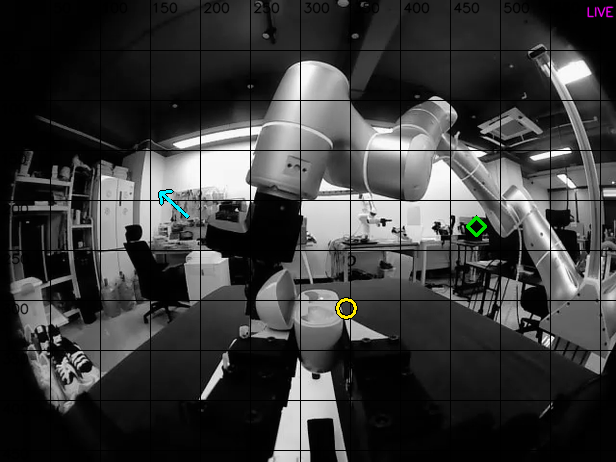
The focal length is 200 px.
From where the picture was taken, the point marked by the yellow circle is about 1.6 ft away.
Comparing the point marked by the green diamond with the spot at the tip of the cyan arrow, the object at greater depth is the spot at the tip of the cyan arrow.
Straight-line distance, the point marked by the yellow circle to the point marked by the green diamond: 9.2 ft.
